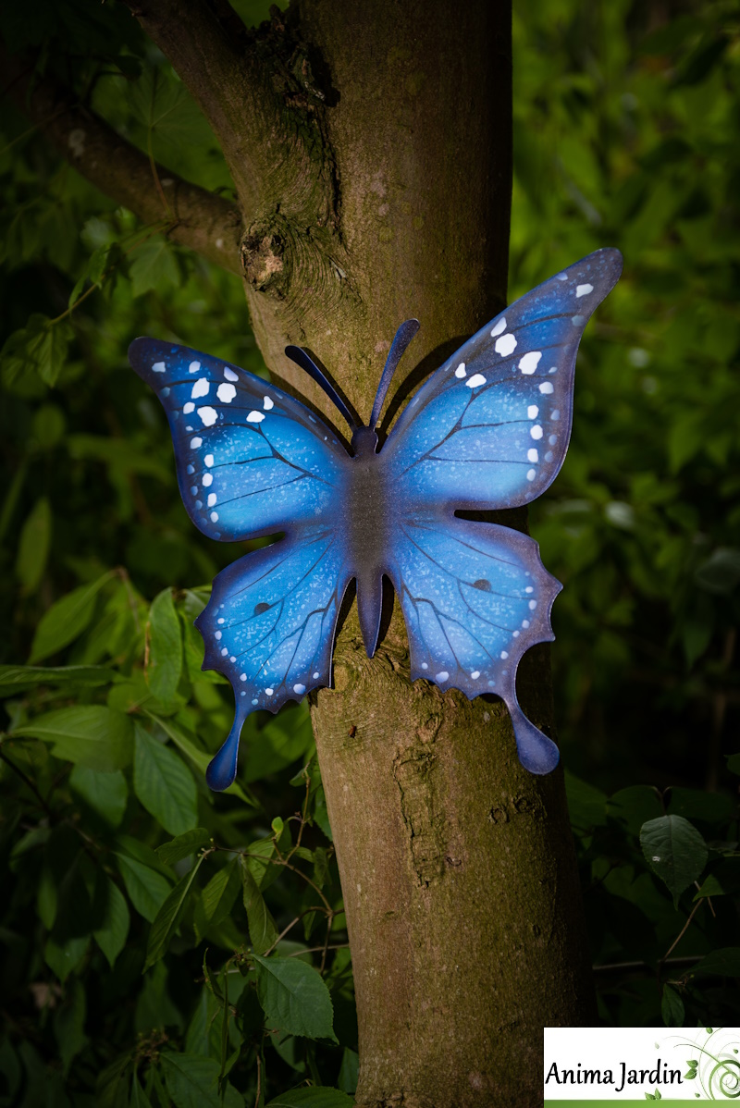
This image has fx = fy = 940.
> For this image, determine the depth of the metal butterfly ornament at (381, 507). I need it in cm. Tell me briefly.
It's 58.9 centimeters away.
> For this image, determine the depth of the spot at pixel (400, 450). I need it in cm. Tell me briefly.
It's 58.3 centimeters away.
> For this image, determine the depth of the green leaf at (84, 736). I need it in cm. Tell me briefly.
It's 70.9 centimeters away.
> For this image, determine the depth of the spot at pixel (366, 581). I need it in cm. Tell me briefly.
It's 58.5 centimeters away.
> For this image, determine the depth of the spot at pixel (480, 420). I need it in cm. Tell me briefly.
It's 56.3 centimeters away.
